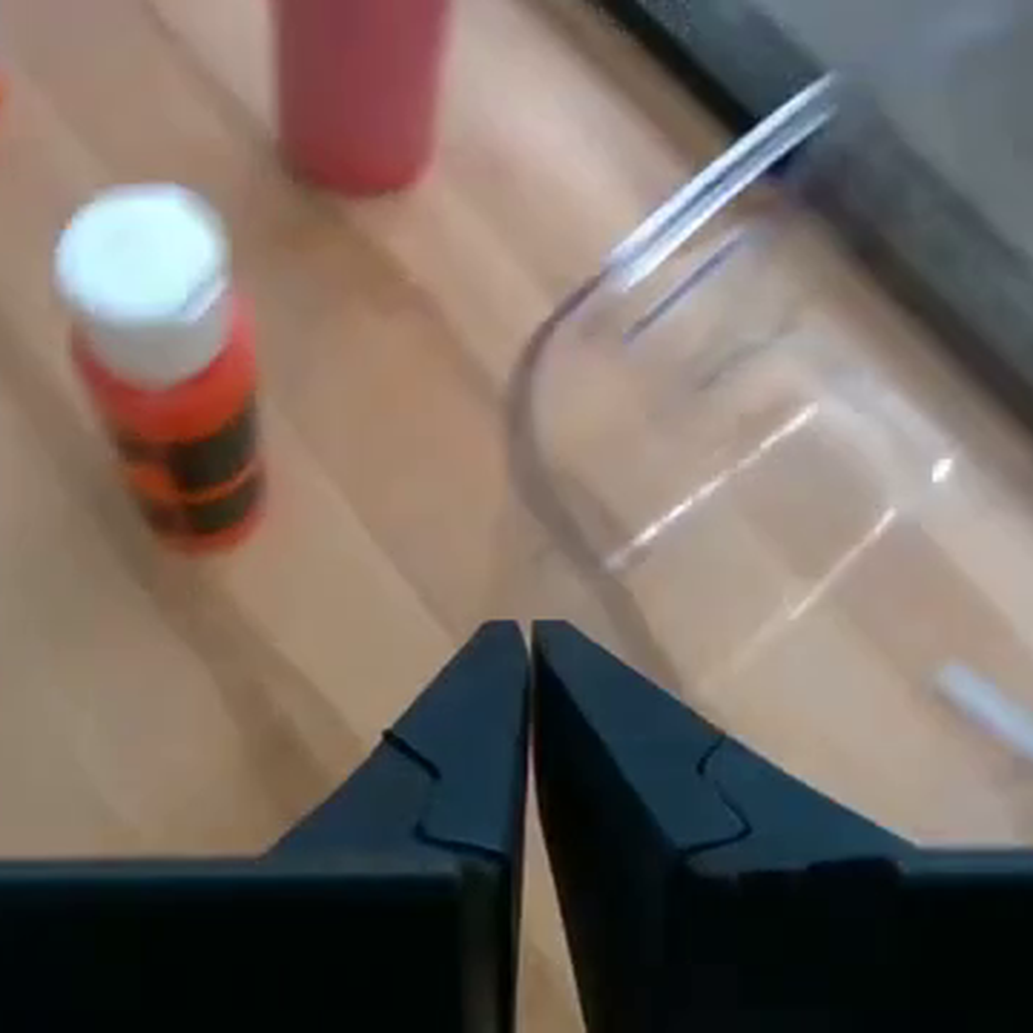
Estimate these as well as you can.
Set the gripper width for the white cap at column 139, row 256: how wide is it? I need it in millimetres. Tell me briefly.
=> About 26 millimetres.
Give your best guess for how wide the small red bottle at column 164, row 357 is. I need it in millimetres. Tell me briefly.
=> Maybe 30 millimetres.
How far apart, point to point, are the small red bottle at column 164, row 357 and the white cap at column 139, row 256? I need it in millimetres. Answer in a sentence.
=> My estimate is 17 millimetres.
